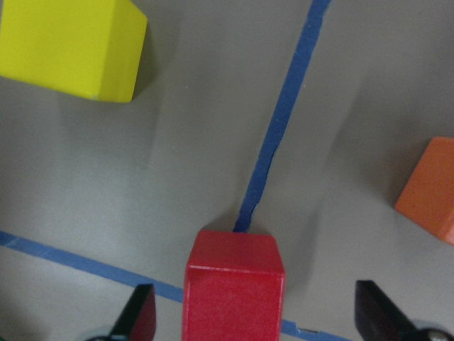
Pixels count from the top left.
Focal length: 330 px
required gripper move to reach the red block located at (234, 294) ... 9 millimetres to the left, then 5 millimetres down, then 4 millimetres forward
